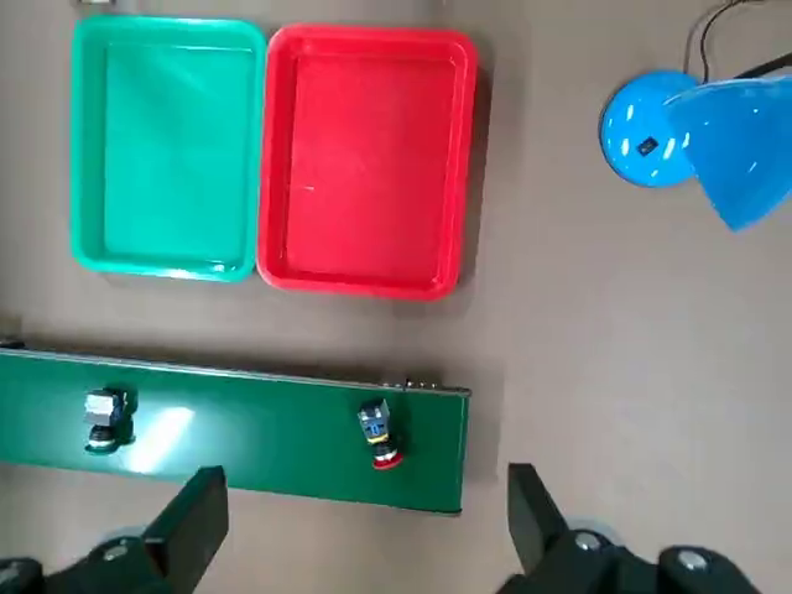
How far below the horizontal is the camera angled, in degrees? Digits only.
83

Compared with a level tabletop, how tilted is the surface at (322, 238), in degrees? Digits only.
0

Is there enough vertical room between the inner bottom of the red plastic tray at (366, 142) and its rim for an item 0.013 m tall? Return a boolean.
True

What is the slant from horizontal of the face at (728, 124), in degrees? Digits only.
19

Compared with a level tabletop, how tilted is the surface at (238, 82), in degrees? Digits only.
1

